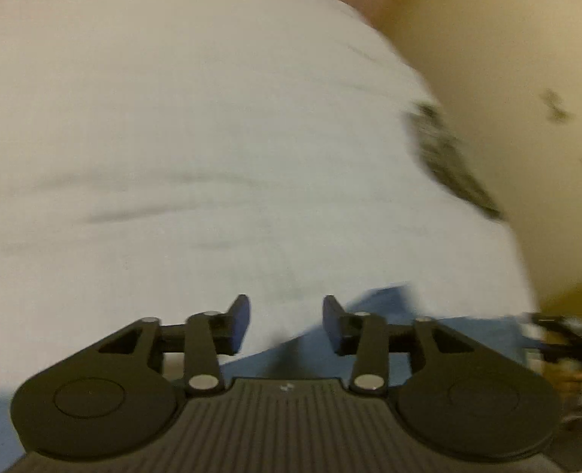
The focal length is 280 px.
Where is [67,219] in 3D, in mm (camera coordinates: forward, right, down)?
(172, -175, -15)

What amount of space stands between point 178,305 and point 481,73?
1.664 m

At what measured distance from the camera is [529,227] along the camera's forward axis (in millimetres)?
1048

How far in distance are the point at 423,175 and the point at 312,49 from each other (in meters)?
0.301

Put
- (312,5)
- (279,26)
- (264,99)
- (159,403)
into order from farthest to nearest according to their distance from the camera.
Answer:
(312,5) > (279,26) > (264,99) > (159,403)

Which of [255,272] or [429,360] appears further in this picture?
[255,272]

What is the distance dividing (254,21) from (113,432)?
58.8cm

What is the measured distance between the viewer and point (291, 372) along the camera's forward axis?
0.575ft

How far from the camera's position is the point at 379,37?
616 millimetres

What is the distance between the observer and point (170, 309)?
17.9cm

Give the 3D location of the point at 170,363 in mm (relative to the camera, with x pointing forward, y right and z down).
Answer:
(149, -73, 77)

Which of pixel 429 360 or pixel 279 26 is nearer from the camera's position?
pixel 429 360

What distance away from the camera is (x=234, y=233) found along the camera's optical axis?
0.751 ft

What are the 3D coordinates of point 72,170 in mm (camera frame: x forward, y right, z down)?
(187, -189, -58)

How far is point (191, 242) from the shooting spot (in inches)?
8.26

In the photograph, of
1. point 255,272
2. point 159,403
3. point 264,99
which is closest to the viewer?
point 159,403

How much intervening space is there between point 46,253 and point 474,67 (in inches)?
68.74

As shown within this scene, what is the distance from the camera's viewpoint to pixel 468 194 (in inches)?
16.62

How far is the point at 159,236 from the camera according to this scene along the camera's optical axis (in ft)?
0.659

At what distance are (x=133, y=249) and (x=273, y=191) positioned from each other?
0.137m

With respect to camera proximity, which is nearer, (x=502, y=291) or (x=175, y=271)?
(x=175, y=271)

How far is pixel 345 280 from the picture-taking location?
0.809ft

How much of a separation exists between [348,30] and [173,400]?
2.507ft
